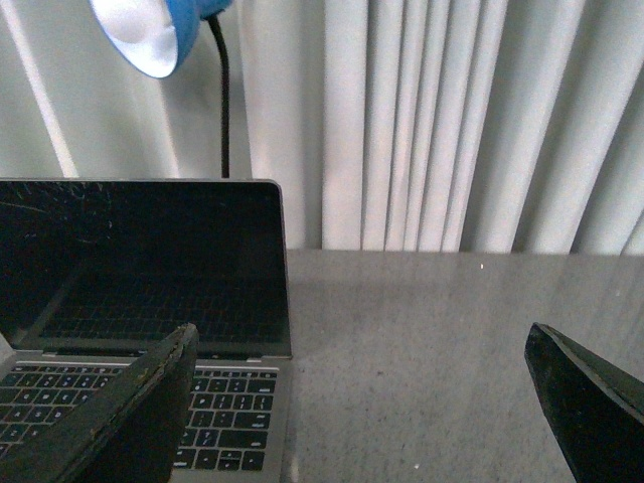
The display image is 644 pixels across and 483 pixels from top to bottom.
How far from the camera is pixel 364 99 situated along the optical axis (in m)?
0.50

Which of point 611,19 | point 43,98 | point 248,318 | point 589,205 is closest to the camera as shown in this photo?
point 248,318

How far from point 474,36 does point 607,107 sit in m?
0.20

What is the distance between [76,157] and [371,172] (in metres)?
0.41

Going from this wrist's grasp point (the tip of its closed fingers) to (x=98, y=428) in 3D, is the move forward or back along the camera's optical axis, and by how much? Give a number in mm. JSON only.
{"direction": "back", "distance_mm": 37}

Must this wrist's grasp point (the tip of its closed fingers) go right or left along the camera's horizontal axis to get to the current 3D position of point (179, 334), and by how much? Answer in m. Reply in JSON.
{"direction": "left", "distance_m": 0.040}

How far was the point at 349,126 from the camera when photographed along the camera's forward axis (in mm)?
516

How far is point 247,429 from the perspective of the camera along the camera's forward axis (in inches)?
13.96

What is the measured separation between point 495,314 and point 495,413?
15.4 centimetres

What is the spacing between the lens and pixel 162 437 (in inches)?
3.26

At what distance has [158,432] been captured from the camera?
8.1 centimetres

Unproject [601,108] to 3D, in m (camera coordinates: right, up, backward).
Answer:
(0.350, 0.174, -0.498)

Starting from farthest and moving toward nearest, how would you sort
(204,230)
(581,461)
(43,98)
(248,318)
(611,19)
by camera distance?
1. (43,98)
2. (611,19)
3. (248,318)
4. (204,230)
5. (581,461)

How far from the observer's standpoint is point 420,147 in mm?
533

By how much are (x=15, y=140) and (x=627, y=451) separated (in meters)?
0.73

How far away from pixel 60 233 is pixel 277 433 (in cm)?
25.3

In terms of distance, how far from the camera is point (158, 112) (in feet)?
1.73

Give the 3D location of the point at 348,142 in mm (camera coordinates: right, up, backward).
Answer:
(35, 137, -529)

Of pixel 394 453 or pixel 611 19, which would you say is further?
pixel 611 19

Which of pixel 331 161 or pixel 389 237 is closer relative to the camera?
pixel 331 161

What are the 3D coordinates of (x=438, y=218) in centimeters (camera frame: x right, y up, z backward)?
(17.3, 4.1, -59.8)

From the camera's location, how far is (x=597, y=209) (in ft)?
1.96

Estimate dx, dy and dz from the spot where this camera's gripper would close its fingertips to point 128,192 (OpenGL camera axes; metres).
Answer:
(-0.159, 0.064, -0.209)

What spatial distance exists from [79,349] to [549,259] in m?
0.65

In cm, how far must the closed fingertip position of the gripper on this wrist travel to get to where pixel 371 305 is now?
42.2

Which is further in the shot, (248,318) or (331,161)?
(331,161)

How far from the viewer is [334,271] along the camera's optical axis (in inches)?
22.90
